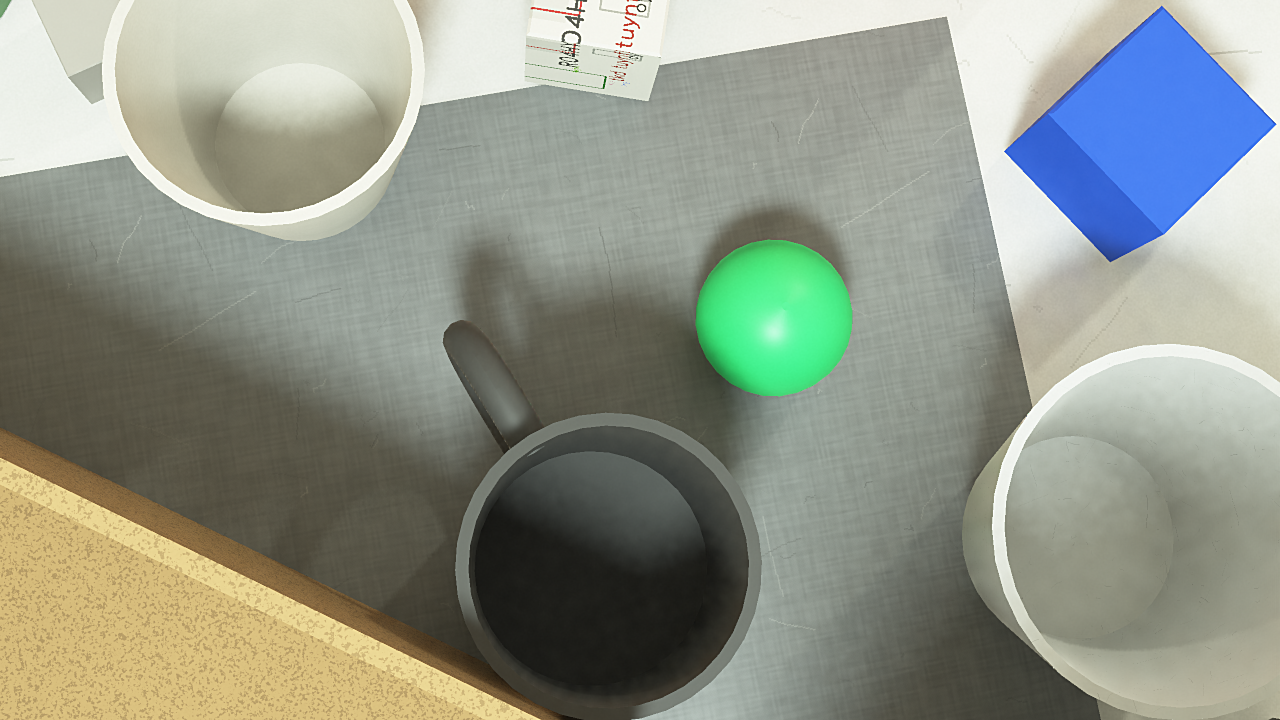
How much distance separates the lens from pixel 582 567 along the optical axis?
0.493m

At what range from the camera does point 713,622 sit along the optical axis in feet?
1.483

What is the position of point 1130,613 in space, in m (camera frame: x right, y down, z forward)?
(0.138, 0.072, 0.503)

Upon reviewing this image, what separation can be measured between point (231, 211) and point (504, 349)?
10.5 cm

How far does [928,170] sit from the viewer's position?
51.9 cm

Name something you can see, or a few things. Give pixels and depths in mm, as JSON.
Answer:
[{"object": "ball", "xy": [774, 317], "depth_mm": 467}, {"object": "mug", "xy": [599, 553], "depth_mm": 494}]

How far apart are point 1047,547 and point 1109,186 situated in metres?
0.103

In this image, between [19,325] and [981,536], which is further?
[19,325]

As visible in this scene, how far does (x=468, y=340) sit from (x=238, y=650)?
0.395 feet

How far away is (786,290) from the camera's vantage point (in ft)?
1.535

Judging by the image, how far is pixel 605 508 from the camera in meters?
0.496

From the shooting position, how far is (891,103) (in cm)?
52.0

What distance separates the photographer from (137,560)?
1.593 ft

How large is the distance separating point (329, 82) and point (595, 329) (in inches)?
4.04

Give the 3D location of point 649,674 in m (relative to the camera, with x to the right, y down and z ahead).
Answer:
(0.003, 0.084, 0.477)

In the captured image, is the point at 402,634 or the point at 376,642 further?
the point at 402,634

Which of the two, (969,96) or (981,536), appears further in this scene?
(969,96)

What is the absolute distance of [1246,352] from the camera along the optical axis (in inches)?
20.48
